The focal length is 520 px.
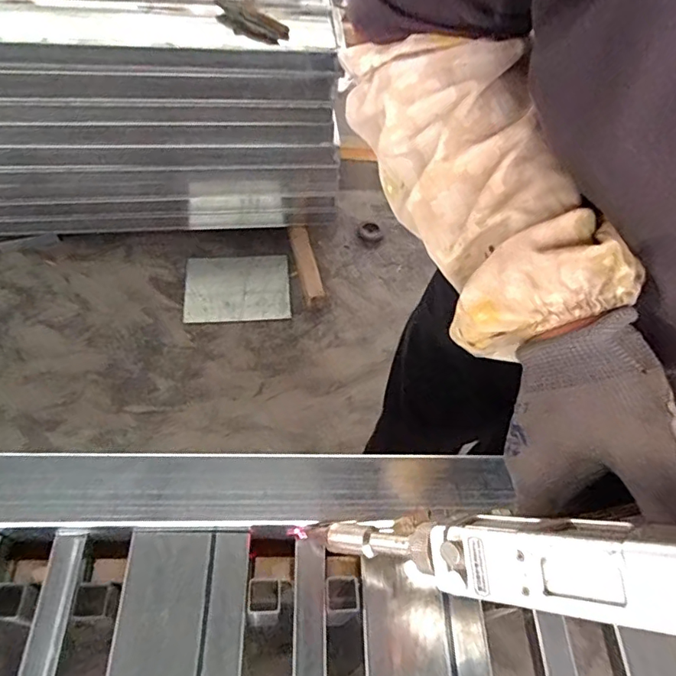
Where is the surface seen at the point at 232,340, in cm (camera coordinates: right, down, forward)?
(-29.4, 0.7, 144.1)

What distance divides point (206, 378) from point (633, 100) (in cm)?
128.6

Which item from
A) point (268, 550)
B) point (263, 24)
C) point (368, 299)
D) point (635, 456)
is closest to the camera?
point (635, 456)

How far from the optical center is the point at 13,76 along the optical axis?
3.843 feet

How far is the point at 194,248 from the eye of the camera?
1.607 metres

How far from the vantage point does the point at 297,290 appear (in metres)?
1.534

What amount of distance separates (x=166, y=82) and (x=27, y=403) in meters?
0.853

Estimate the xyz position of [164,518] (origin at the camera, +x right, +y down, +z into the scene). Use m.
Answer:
(-0.114, 0.119, 0.339)

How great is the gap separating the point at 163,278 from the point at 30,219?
40.7 cm

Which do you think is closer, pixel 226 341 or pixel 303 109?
pixel 303 109

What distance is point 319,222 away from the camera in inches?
65.14

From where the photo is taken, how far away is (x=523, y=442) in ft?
0.872

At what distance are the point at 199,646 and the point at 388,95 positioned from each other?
347mm

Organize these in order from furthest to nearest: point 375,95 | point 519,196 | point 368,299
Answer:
point 368,299 > point 375,95 > point 519,196

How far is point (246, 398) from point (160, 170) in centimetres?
65.3

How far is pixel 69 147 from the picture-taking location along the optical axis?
51.35 inches

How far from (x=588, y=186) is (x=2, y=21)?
1515mm

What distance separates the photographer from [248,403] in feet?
4.388

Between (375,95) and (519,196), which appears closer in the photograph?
(519,196)

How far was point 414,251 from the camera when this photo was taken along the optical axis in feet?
5.516

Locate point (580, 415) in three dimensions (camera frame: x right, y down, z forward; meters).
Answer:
(0.116, 0.037, 0.247)

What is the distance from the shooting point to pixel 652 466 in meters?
0.233
